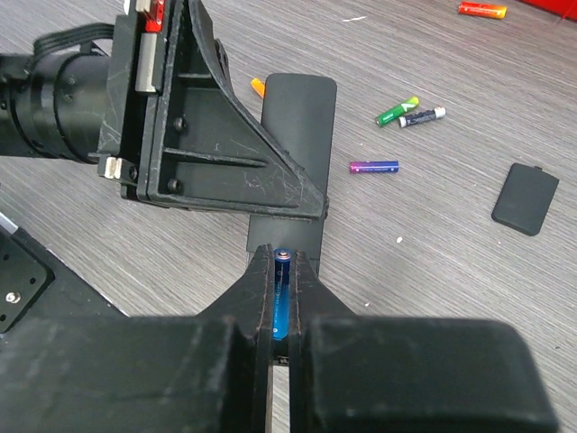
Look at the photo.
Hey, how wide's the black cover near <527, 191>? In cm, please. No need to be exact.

Roughly 4 cm.

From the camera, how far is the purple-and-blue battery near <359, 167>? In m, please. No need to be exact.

Close to 0.32 m.

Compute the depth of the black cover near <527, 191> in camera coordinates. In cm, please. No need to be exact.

Maybe 30 cm.

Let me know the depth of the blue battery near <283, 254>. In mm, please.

Roughly 141 mm.

